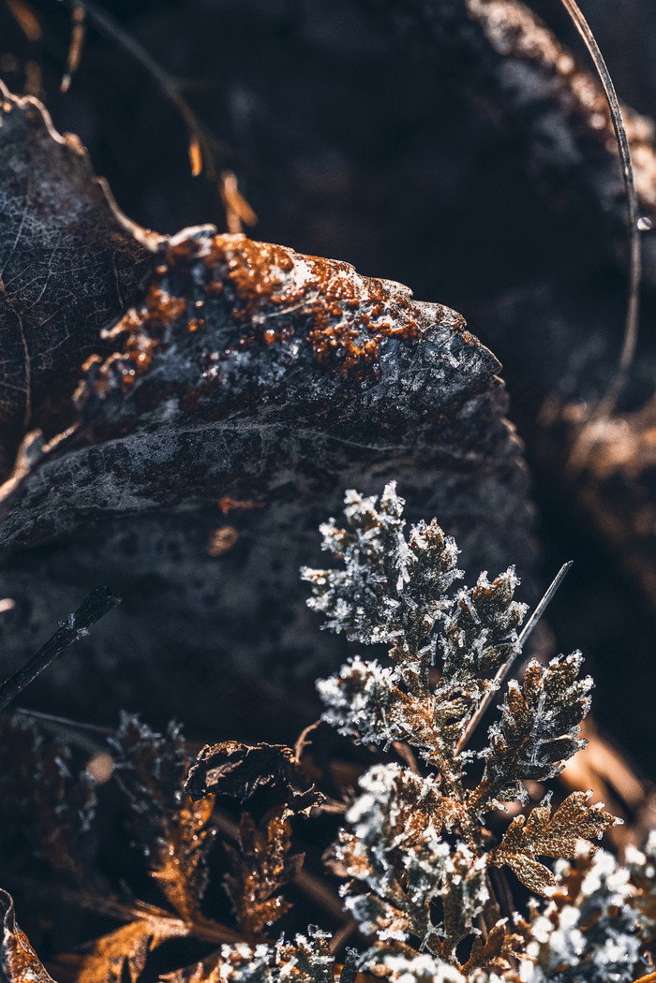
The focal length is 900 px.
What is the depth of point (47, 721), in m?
0.124
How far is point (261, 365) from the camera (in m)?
0.102
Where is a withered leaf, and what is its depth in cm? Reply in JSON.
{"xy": [165, 813], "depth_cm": 11.4}
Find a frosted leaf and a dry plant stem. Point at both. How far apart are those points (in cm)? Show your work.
Frosted leaf: pixel (383, 576), depth ≈ 10.3 cm
Dry plant stem: pixel (514, 654), depth ≈ 10.5 cm
Difference in the image plane ≈ 1.8 cm
Depth difference = 10.5 − 10.3 = 0.2 cm
Distance = √(difference in the image plane² + depth difference²) = √(1.8² + 0.2²) = 1.8 cm
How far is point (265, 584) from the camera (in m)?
0.134
